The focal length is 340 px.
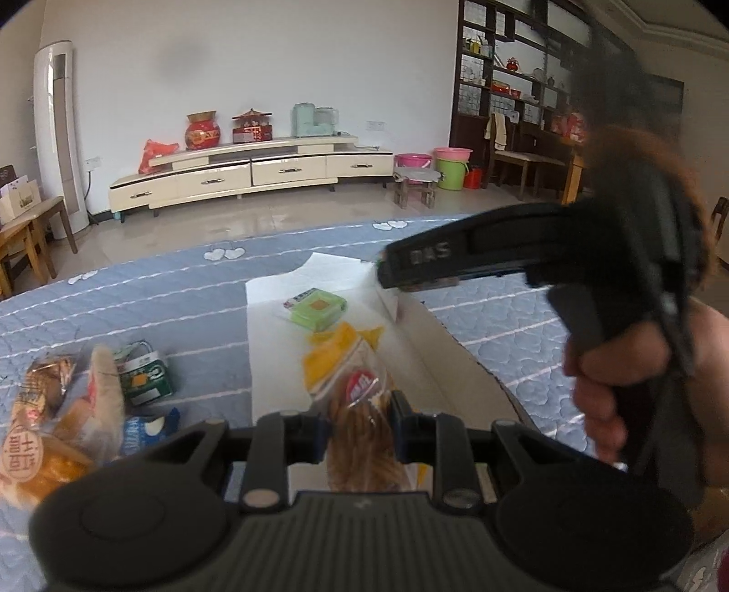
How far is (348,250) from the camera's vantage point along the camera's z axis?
0.492 metres

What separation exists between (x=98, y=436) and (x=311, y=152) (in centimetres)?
240.0

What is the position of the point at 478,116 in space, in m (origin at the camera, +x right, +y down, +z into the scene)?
(1.036, -1.822, 2.534)

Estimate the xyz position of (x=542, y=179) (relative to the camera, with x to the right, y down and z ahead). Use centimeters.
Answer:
(173.5, -135.2, 274.9)

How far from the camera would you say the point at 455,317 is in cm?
36.8

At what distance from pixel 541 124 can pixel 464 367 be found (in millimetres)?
3776

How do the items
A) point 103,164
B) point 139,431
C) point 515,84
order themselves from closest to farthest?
point 139,431 → point 103,164 → point 515,84

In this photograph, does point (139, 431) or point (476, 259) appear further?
point (139, 431)

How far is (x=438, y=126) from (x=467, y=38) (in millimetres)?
940

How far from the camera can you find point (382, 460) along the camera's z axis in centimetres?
11.9

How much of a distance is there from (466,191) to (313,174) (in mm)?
1265

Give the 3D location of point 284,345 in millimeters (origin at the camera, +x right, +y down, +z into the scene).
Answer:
(-73, 25, 317)

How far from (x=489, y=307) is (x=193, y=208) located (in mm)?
2363

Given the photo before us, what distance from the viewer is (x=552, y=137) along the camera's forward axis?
274.7cm

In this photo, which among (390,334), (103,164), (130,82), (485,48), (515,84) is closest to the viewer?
(390,334)

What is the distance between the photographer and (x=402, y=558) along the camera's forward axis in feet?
0.153

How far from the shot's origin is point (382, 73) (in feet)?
6.966

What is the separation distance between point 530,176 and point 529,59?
1.305m

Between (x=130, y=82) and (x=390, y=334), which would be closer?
(x=390, y=334)

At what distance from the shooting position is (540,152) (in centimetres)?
282.7

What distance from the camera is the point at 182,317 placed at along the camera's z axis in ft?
1.138

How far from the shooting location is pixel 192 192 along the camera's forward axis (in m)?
2.031

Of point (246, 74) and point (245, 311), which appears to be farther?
point (246, 74)
